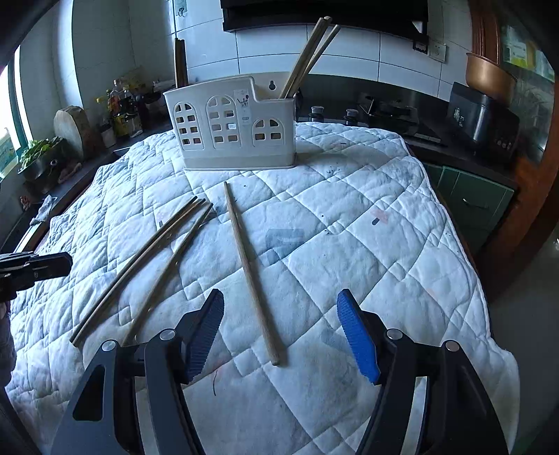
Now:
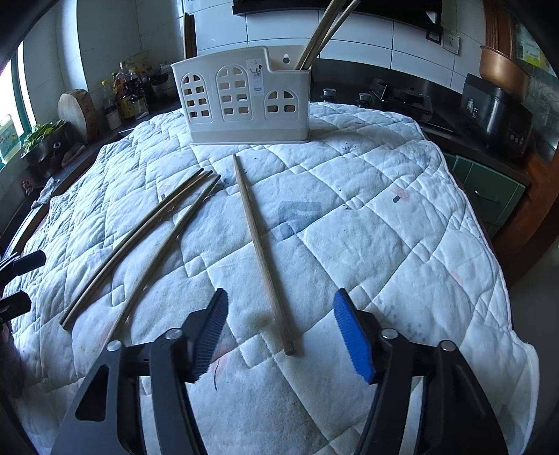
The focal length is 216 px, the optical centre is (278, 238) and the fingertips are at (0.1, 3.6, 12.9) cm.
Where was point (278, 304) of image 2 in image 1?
[266, 322]
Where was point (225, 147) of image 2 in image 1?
[216, 174]
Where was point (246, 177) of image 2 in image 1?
[236, 205]
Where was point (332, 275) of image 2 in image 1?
[312, 297]
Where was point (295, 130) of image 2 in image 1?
[281, 156]
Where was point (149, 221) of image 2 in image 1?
[149, 248]
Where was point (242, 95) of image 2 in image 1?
[231, 124]
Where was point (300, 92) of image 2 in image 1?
[286, 120]
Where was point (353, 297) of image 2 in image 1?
[331, 314]
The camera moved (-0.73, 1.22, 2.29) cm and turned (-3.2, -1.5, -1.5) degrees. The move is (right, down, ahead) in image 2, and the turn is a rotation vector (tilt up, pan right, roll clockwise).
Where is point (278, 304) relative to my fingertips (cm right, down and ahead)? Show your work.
Same point in image 1: (266, 322)
Lens distortion: small
Corrected for the turn = (266, 322) rotated by (3.2, 1.5, 1.5) degrees = (270, 308)
Parallax in x = 270 - 278 = -8 px, too small to triangulate
Estimated depth ≈ 13.5 cm
Right of the camera ≈ 0.0 cm
Down from the camera ≈ 4.3 cm
Offset = (right, down, depth) - fingertips = (0.0, 4.3, 13.5) - (0.1, 3.6, 12.9) = (-0.1, 0.7, 0.6) cm
Between the fingers? yes
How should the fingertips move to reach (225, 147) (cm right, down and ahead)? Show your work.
Same point in image 1: (216, 174)
Lens distortion: too large to triangulate
Estimated depth ≈ 28.6 cm
Right of the camera ≈ -7.7 cm
Down from the camera ≈ -13.1 cm
Offset = (right, down, depth) - fingertips = (-7.7, -13.1, 28.6) - (0.1, 3.6, 12.9) = (-7.8, -16.7, 15.7) cm
Between the fingers? no
